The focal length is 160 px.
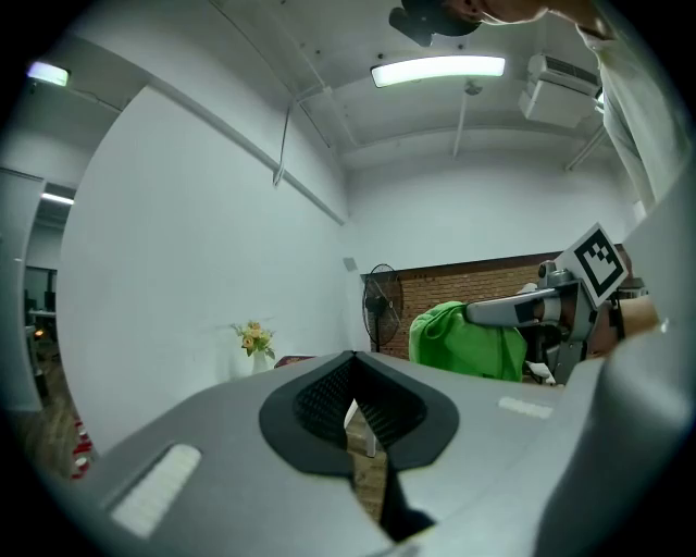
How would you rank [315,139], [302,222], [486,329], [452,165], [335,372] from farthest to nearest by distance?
[452,165] → [315,139] → [302,222] → [486,329] → [335,372]

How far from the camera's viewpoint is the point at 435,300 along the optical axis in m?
2.000

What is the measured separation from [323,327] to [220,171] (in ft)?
4.731

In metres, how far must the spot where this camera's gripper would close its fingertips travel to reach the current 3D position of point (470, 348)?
0.138

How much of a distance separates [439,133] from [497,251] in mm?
1671

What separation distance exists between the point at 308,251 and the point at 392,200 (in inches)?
57.12

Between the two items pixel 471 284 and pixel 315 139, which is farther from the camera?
pixel 471 284

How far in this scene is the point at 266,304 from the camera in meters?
0.938

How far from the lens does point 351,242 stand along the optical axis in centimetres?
222.5

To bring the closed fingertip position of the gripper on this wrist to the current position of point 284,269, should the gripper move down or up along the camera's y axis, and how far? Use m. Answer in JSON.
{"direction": "up", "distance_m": 0.100}

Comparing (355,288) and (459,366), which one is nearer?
(459,366)

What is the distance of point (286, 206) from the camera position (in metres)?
1.185

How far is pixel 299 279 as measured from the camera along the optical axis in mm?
1274

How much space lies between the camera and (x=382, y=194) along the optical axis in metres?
2.189

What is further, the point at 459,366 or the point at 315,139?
the point at 315,139

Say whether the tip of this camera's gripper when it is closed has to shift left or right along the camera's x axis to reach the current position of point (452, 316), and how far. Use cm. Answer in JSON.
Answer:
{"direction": "right", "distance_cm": 11.4}

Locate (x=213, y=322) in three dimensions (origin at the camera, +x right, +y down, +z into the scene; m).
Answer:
(-0.625, 0.216, 0.617)

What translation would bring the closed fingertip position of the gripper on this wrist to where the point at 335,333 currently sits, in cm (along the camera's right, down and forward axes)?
(-15.6, 57.3, 161.1)

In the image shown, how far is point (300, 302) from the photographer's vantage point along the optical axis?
1.251m

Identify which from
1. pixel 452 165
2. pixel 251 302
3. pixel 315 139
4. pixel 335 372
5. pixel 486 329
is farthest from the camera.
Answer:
pixel 452 165

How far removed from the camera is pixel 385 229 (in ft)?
7.015

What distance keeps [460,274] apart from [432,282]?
38.9cm

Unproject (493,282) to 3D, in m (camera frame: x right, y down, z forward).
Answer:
(1.873, 0.085, 1.733)

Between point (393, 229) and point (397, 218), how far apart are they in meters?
0.164

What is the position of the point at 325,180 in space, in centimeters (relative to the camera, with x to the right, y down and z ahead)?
(-27.0, -110.8, 172.9)

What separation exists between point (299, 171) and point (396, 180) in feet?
4.861

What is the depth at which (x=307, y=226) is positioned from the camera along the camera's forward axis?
144.0 centimetres
